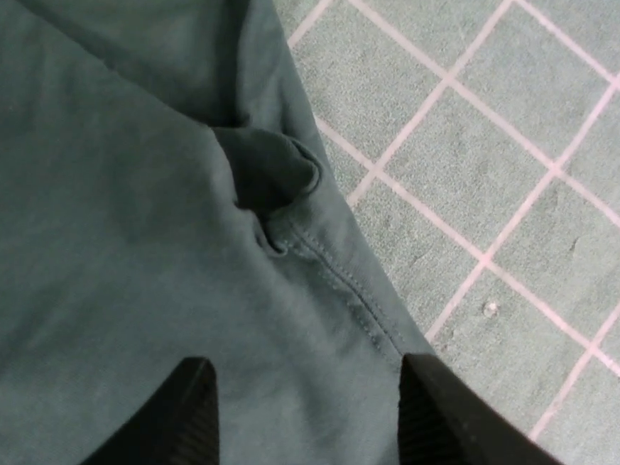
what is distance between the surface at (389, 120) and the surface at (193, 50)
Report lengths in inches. About 2.6 in.
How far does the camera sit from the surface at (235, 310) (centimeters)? It's about 19.3 cm away.
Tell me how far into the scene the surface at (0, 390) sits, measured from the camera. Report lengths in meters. Depth: 0.184 m.
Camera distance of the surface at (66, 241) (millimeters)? Roughly 189 mm.
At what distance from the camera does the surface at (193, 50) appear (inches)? Depth: 7.8 in.
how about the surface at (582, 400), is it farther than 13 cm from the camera Yes
